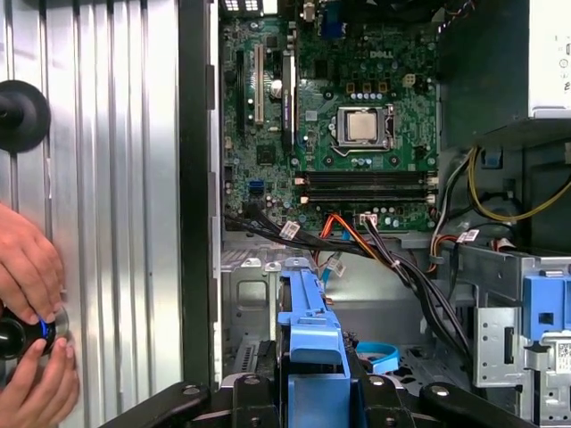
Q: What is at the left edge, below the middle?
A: It is a pair of human hands holding something black.
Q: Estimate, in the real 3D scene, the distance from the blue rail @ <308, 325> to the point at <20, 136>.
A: 44.6 cm
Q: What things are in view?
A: Motherboard, cables, computer case, blue plastic parts, hands, gripper
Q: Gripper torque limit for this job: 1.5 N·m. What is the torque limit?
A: The gripper torque limit is 1.5 N·m.
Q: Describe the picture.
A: An open desktop computer case shows a green motherboard, cables and blue plastic parts, with a person's hands at the left and a black gripper at the bottom.
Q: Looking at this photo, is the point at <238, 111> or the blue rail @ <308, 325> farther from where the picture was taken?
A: the point at <238, 111>
